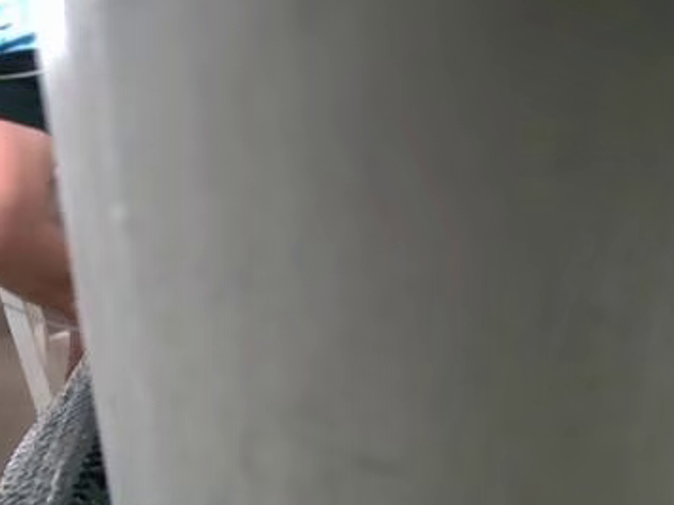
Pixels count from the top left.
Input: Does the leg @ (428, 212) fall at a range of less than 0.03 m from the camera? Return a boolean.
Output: false
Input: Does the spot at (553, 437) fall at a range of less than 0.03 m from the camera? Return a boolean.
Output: false
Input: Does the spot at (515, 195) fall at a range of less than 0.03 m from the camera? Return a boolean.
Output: false
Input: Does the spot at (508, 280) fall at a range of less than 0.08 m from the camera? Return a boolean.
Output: true
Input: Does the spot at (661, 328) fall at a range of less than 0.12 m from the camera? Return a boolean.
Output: true
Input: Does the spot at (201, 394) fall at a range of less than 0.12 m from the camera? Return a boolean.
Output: true
